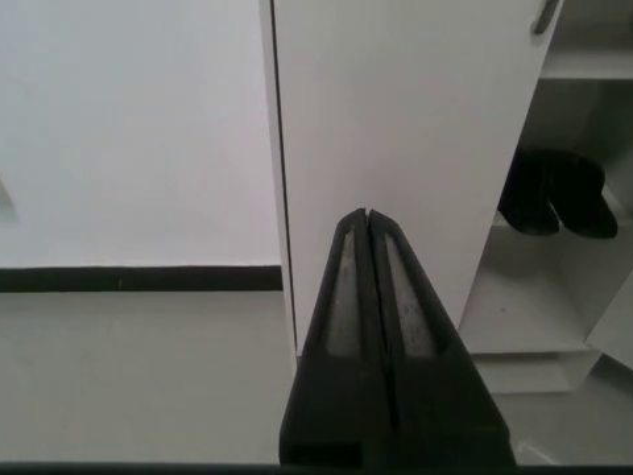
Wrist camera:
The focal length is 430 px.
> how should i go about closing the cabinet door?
push gently on the door or swing it by its handle, and keep the gripper clear of the edge so it doesn't get pinched.
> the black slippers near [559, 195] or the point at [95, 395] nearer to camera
The black slippers near [559, 195]
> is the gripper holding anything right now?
no, it's empty
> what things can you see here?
there's a white cabinet with an open door, a pair of dark shoes or slippers on a shelf, a white wall with a dark baseboard, and a pale floor.
